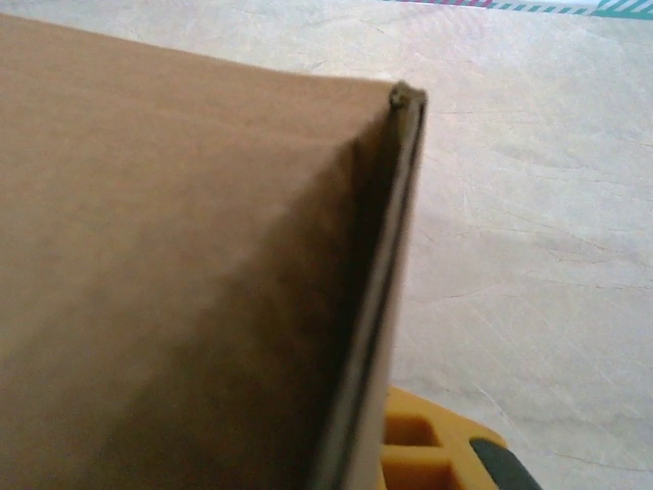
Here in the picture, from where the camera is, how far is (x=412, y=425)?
0.07m

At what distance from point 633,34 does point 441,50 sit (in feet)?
0.47

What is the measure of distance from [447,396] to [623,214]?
0.14 m

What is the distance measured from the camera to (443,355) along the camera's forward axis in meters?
0.17

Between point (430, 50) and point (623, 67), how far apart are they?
135mm

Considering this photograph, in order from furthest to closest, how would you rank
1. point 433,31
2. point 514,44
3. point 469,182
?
point 433,31 > point 514,44 > point 469,182

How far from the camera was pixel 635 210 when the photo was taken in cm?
20.5

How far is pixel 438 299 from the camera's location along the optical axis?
0.609ft

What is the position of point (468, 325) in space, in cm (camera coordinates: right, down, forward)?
(6.5, 3.5, 17.7)

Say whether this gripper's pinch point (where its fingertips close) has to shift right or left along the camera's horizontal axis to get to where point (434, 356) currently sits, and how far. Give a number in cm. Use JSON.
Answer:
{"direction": "right", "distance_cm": 4.6}

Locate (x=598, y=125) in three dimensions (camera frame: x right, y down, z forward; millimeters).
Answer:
(171, -75, 246)

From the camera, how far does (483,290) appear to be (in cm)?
18.6

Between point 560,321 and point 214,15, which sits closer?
point 560,321

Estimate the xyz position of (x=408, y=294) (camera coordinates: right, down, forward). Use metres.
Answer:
(0.041, 0.023, 0.188)

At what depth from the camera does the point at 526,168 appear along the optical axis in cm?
22.9

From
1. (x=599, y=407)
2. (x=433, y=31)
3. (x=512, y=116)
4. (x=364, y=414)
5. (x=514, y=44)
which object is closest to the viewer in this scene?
(x=364, y=414)

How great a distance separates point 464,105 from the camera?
0.27 metres

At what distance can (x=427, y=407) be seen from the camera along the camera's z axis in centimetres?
7.3

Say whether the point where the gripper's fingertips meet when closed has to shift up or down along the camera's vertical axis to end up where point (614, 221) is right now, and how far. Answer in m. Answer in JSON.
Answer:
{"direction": "up", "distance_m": 0.048}

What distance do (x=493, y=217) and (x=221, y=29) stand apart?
0.31 metres

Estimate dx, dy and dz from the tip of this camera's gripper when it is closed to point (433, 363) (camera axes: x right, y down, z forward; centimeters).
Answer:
(4.5, 1.4, 7.5)

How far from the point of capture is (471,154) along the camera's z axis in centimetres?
24.1

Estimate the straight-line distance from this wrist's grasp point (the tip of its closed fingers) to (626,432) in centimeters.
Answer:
12.7

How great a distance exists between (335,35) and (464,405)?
31.1cm

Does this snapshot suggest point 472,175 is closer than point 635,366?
No

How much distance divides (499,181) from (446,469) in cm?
20.1

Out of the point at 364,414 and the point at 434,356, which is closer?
the point at 364,414
